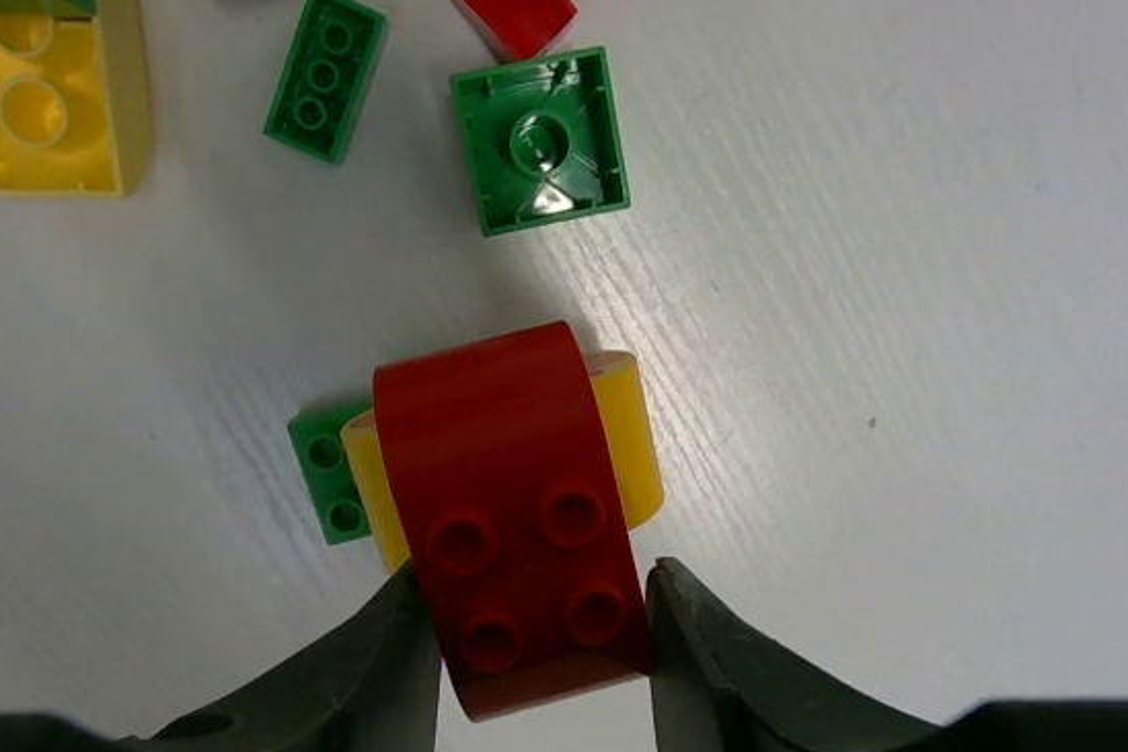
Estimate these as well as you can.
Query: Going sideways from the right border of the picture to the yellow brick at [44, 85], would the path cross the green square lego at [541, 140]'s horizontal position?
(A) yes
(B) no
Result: A
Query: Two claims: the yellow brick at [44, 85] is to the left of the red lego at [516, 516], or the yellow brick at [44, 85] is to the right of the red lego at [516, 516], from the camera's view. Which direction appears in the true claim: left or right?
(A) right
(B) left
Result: B
